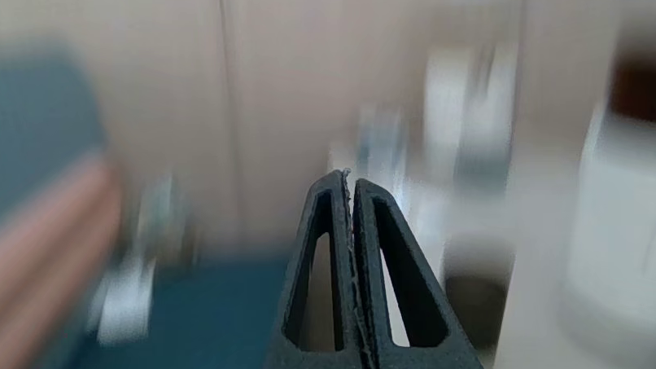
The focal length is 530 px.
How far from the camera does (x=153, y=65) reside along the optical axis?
4.650 ft

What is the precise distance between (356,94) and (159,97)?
1.792 ft

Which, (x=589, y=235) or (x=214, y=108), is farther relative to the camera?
(x=214, y=108)

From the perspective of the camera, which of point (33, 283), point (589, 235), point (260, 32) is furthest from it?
point (260, 32)

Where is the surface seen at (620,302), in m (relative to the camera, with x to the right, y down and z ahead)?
(0.327, 0.133, 0.606)

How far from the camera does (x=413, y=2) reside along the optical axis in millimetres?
1445

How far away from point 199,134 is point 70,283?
1.892ft

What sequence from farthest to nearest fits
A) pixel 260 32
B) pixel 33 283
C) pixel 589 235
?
pixel 260 32 > pixel 33 283 > pixel 589 235

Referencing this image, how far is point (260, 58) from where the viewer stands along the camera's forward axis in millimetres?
1452

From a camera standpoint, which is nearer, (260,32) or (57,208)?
(57,208)

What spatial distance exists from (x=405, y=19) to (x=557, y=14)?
1.334 feet

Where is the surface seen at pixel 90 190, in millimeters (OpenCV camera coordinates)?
(-553, 13, 1198)

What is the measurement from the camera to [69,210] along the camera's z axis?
107.3 cm

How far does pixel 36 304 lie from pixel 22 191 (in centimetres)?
22.1

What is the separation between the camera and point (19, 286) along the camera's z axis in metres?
0.897

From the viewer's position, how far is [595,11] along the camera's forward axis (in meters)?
1.484

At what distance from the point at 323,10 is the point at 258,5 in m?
0.173

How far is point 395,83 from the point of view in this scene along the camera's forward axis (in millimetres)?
1510

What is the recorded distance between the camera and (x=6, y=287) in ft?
2.824

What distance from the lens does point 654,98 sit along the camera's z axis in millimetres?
555

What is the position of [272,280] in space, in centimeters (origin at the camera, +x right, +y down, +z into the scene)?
(-15.1, 25.5, 139.0)

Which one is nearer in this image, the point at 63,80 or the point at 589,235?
the point at 589,235

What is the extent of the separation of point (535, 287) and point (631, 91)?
288 millimetres
